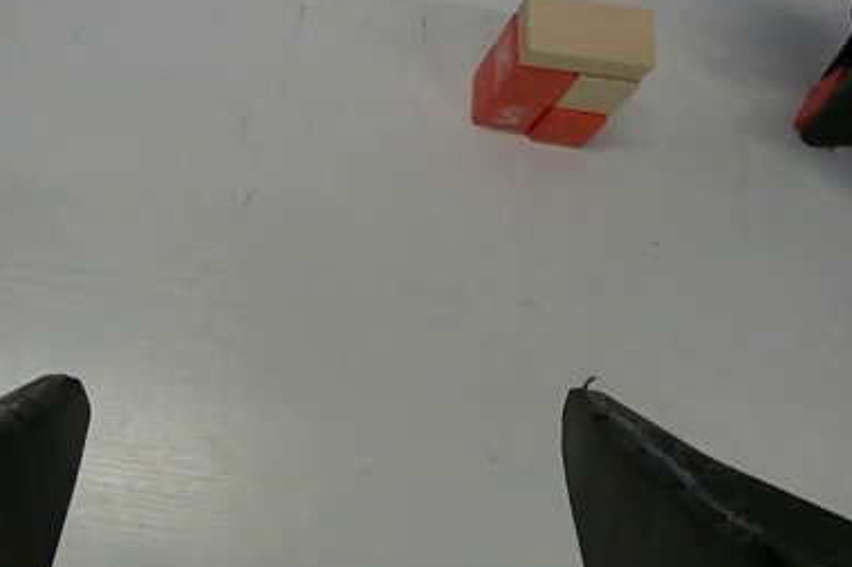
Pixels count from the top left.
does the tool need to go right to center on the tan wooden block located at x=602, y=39 yes
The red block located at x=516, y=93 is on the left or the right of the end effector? right
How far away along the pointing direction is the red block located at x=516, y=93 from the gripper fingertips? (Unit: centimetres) 25.6
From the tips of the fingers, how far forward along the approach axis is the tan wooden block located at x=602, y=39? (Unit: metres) 0.252
